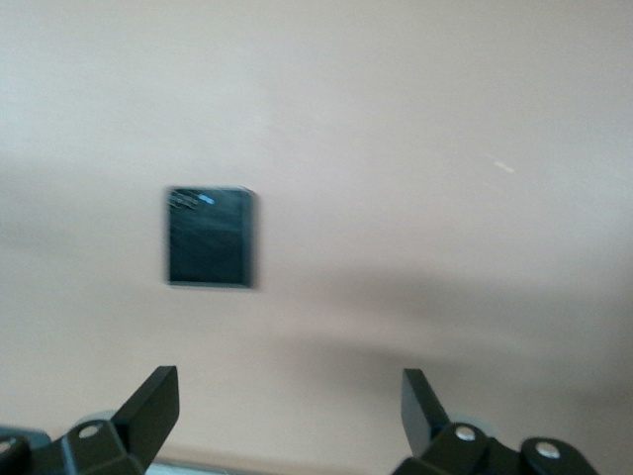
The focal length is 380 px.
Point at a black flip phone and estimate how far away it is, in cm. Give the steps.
Position in the image: (209, 238)
Edges: (211, 187), (211, 286)
Apparent size = 286 - 187 = 99 px
Real size ≈ 8.5 cm
Distance from the camera = focal length × real size / apparent size = 380 × 8.5 / 99 = 32.6 cm
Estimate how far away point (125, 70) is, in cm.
32.3
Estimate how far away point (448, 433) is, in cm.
10.6
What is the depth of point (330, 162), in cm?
31.3
